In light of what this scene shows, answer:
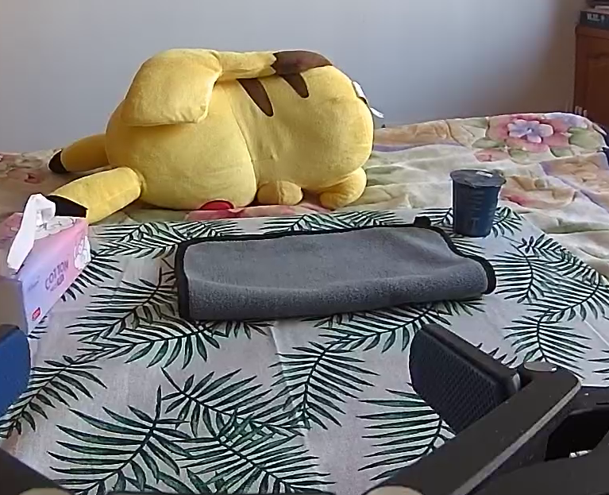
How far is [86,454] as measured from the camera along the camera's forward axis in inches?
12.86

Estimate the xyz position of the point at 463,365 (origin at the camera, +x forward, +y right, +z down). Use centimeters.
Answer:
(11.5, 3.2, 2.4)

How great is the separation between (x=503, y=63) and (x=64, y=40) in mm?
1404

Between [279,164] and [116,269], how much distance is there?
0.307m

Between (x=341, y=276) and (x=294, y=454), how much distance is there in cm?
23.4

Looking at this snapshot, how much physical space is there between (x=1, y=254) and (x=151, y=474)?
0.766 feet

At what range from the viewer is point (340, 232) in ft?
2.210

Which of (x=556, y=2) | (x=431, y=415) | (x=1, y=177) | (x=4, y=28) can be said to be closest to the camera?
(x=431, y=415)

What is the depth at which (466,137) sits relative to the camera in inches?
43.31

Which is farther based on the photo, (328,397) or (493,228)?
(493,228)

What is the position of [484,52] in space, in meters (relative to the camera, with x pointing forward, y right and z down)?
(1.805, 0.606, -0.622)

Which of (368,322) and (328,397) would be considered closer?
(328,397)

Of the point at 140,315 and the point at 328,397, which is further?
the point at 140,315

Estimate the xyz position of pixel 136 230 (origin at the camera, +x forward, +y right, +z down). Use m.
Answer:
(0.660, -0.192, -0.018)

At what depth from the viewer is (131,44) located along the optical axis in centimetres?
161.5

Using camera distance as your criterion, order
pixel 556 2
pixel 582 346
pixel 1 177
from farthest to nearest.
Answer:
1. pixel 556 2
2. pixel 1 177
3. pixel 582 346

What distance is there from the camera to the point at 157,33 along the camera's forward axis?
1616 mm

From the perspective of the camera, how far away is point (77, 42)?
158.1 cm

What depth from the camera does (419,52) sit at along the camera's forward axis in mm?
1772

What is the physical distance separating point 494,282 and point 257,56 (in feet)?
1.535

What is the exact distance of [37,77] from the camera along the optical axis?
1.598 metres

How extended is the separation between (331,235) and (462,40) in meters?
1.399

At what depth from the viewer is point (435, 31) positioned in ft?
5.751
